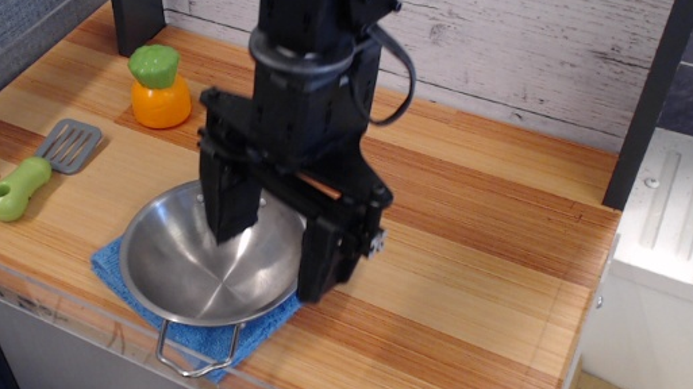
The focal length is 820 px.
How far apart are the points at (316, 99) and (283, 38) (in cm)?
2.6
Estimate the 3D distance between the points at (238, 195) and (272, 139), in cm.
5.6
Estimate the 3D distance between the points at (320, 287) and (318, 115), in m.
0.07
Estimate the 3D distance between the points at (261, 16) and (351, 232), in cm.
9.1
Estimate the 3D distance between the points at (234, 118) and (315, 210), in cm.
5.3
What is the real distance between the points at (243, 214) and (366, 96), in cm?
8.8
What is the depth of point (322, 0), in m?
0.28
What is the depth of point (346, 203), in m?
0.33
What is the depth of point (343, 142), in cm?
33.9
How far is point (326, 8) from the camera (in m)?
0.28
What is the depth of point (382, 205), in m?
0.31
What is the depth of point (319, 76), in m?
0.30
